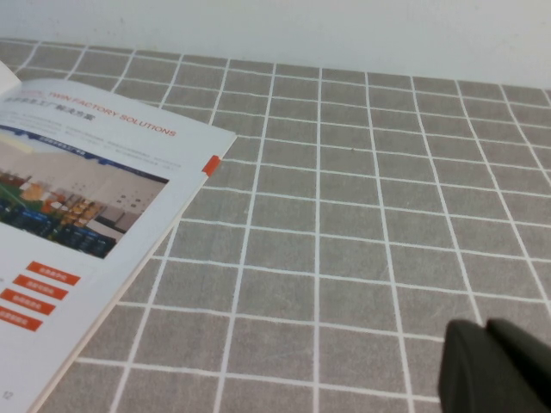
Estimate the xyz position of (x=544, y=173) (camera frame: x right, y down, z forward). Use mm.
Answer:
(237, -39, 463)

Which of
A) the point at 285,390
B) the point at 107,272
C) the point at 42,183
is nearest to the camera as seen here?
the point at 285,390

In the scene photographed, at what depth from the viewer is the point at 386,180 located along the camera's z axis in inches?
16.88

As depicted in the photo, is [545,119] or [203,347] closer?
[203,347]

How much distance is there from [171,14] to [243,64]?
8.7 centimetres

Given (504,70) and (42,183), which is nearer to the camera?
(42,183)

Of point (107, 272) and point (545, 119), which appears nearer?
point (107, 272)

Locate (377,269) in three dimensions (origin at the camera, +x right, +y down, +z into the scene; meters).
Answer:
(0.069, 0.035, 0.349)

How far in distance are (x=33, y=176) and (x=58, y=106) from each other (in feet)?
0.339

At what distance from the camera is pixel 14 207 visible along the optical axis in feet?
1.167

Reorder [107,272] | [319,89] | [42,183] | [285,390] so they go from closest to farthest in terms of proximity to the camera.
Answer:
[285,390], [107,272], [42,183], [319,89]

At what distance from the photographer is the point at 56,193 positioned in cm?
37.3

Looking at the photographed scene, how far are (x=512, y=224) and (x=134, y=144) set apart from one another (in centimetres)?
30.5

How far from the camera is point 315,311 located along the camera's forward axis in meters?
0.316

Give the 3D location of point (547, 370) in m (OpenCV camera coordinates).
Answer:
(0.048, 0.027, 0.092)

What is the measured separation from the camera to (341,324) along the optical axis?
0.311 m

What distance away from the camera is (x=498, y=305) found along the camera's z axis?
33.7 cm

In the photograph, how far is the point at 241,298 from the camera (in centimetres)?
31.8

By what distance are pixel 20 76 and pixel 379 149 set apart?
34.1 cm

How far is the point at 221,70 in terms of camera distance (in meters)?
0.545

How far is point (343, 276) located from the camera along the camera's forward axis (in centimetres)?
34.1

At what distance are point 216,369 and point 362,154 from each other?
0.810 ft
